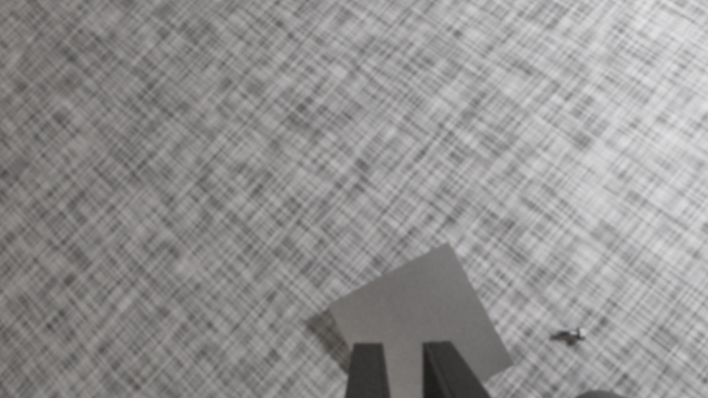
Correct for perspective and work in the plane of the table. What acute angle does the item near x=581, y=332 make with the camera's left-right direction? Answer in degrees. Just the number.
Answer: 2
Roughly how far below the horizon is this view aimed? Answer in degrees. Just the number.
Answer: 72
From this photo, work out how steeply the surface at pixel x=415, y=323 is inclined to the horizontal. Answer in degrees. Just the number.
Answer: 11
